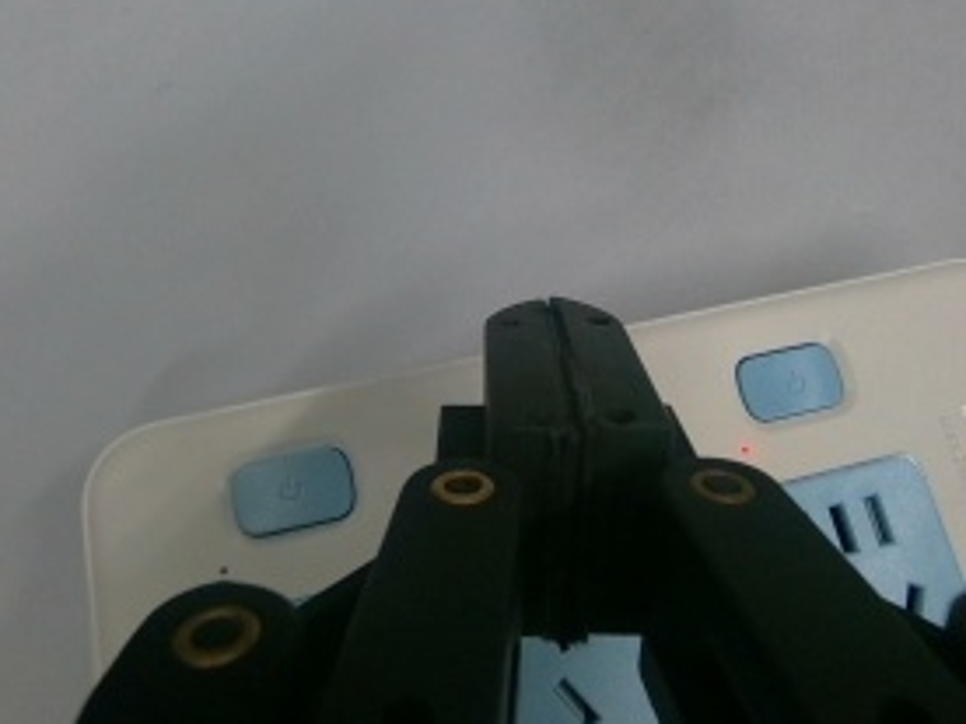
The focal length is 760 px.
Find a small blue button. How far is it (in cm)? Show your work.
Pixel: (789, 375)
Edges: (783, 352), (797, 413)
Size in pixels = sqrt((797 - 783)^2 + (413 - 352)^2) = 63 px
True size ≈ 1.0 cm
Distance from the camera = focal length * true size / size in pixels = 760 * 1.0 / 63 = 12.1 cm
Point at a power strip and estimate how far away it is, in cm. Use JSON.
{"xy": [894, 375], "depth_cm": 13.0}
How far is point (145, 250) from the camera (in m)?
0.157
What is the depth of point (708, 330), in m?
0.129
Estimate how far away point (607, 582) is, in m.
0.081
